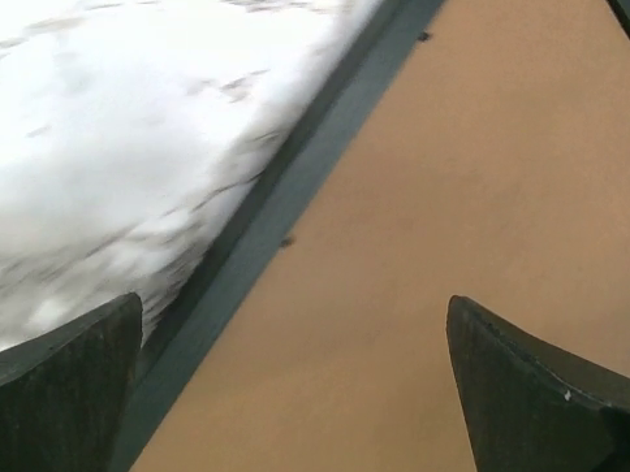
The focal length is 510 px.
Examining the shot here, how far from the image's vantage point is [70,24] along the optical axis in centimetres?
19.3

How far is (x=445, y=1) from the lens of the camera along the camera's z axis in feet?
0.826

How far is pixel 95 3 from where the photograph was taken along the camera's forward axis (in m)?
0.195

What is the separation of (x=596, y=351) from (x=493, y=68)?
0.736 feet

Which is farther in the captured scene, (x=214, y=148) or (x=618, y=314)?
(x=618, y=314)

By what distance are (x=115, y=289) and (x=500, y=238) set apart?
0.212m

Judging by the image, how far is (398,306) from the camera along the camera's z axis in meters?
0.272

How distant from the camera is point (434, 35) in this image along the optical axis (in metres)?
0.252

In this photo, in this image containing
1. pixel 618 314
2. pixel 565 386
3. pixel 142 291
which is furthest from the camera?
pixel 618 314

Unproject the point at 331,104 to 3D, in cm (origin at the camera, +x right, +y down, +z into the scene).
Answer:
(0.7, -6.0, 23.3)

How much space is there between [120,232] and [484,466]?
166 millimetres

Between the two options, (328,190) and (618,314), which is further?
(618,314)

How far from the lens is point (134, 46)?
8.01 inches

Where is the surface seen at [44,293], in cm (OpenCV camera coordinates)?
(-11.0, 2.3, 20.7)

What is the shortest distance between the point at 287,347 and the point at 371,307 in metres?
0.050

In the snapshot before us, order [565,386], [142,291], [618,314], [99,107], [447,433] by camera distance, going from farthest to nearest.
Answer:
1. [618,314]
2. [447,433]
3. [142,291]
4. [99,107]
5. [565,386]

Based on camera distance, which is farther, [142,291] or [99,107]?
[142,291]

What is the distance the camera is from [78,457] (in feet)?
0.357

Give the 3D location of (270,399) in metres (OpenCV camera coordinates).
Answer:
(-0.022, 0.080, 0.246)

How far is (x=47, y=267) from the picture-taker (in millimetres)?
206

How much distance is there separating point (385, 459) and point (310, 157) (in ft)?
0.583

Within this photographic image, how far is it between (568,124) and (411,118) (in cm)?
12.0

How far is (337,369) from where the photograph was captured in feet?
0.857
